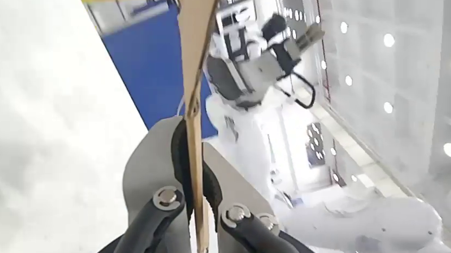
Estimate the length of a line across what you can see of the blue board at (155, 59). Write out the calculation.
True size ≈ 37.6 cm
Opposite edges: (138, 22), (178, 105)
Size in the image = √((178 - 138)² + (105 - 22)²) = 92 px
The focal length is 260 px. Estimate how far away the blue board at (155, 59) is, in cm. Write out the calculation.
Depth = focal length × true size / size in the image = 260 × 37.6 / 92 = 106.3 cm
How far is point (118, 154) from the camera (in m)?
0.485
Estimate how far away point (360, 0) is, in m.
7.639
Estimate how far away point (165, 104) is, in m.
1.186
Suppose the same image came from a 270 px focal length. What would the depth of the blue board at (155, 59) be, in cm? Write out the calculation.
Depth = focal length × true size / size in the image = 270 × 37.6 / 92 = 110.3 cm
